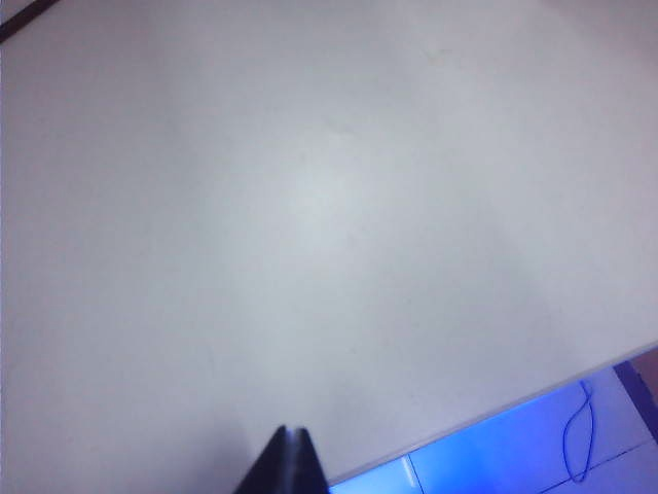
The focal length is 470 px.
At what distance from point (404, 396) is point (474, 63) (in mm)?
161

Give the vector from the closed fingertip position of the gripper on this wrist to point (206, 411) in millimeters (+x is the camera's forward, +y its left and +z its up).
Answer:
(31, 26, -6)

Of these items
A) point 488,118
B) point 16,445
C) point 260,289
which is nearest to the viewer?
point 16,445

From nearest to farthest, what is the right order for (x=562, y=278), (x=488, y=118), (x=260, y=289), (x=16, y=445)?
(x=16, y=445) < (x=260, y=289) < (x=562, y=278) < (x=488, y=118)

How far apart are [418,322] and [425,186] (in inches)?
2.19

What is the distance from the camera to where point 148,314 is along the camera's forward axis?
13.6 cm

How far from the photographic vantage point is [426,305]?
15.4cm

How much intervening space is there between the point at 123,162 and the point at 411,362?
11.6 cm

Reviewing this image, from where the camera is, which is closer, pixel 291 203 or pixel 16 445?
pixel 16 445

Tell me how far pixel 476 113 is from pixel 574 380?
11.5 cm

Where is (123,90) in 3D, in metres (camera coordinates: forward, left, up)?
(0.175, 0.080, 0.059)

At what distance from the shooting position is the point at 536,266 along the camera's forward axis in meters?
0.169

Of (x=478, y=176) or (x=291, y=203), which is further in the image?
(x=478, y=176)

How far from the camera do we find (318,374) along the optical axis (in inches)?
5.37

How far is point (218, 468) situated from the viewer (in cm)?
12.0

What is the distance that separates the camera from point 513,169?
0.626ft

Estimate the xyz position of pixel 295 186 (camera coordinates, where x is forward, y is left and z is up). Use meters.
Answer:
(0.167, 0.015, 0.022)

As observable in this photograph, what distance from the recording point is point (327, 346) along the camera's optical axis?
14.1 centimetres

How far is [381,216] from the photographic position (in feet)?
0.550

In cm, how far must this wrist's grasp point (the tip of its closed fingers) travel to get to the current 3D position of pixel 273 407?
3.6

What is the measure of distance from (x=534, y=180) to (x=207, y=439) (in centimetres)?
15.3

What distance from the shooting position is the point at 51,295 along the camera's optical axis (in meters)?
0.134

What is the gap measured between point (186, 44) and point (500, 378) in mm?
173

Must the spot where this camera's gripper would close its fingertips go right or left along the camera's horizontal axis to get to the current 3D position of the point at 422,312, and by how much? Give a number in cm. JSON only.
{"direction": "right", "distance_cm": 3.7}

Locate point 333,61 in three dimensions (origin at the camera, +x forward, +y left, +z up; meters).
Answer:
(0.203, 0.002, 0.081)

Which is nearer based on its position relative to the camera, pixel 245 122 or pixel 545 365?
pixel 545 365

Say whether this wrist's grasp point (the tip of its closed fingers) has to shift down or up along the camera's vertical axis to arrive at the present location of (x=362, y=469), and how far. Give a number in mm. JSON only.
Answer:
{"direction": "down", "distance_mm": 22}
